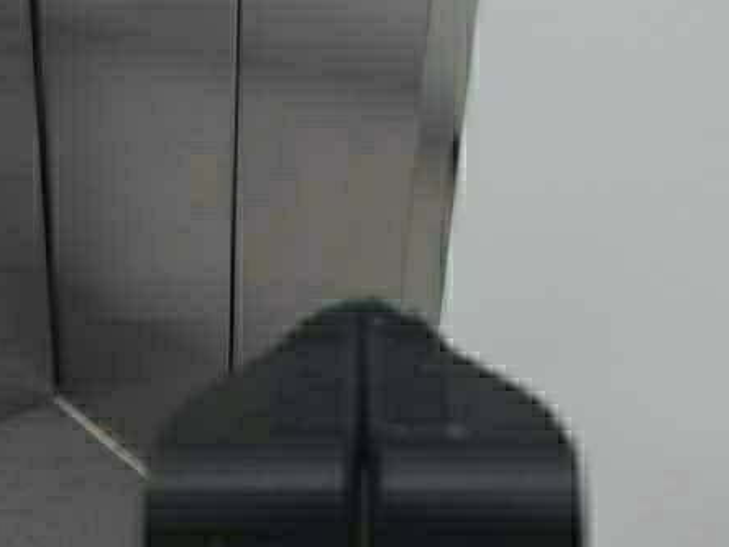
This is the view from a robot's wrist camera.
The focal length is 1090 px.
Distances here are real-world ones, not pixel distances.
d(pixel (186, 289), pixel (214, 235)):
0.14 m
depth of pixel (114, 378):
2.04 m
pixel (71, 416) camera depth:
2.19 m
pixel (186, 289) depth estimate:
1.79 m
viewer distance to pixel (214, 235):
1.69 m
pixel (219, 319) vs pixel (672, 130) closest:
pixel (672, 130)
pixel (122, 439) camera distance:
2.09 m
